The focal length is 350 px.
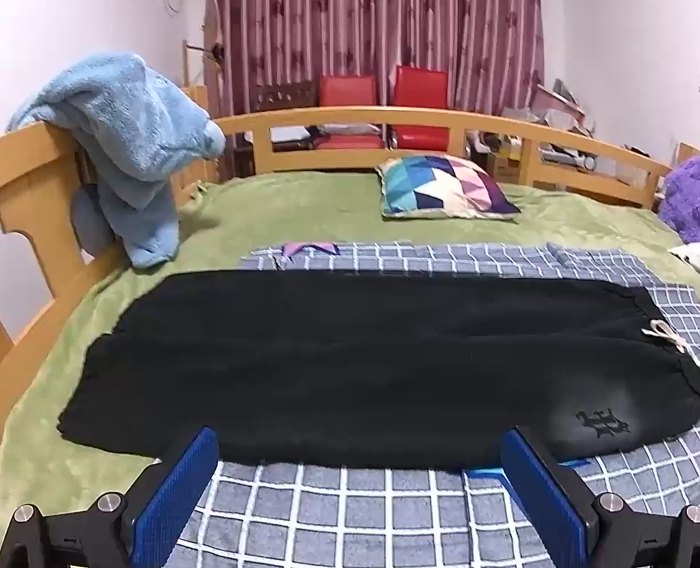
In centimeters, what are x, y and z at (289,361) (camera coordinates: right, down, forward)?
(-7.4, 9.4, 41.9)

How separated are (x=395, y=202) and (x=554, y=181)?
29.30 inches

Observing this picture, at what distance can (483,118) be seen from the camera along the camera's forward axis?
1.027m

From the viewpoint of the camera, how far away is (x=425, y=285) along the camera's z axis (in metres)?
0.566

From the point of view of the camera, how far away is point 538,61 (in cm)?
196.7

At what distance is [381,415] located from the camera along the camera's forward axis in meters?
0.349

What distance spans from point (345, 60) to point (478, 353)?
231.3 cm

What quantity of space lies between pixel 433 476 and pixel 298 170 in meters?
1.081

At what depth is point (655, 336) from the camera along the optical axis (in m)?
0.406

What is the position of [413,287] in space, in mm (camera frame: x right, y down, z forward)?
(102, 5, 563)

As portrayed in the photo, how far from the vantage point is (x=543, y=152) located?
70.12 inches

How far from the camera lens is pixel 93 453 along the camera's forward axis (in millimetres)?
299

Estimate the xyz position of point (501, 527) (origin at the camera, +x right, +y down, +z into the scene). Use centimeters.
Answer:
(13.7, 21.6, 23.9)

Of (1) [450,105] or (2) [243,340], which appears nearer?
(2) [243,340]

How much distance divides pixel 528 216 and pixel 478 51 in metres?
1.855

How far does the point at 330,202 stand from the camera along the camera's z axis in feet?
3.135

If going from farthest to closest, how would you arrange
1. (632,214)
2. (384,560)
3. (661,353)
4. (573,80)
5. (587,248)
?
(573,80)
(632,214)
(587,248)
(661,353)
(384,560)

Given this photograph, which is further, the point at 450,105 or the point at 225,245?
the point at 450,105

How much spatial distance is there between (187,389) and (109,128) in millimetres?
486

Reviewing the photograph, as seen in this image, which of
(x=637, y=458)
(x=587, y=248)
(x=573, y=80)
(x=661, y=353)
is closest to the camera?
(x=637, y=458)

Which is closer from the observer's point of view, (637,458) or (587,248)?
(637,458)

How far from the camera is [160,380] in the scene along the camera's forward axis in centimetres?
38.7

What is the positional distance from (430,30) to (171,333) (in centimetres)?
246.7
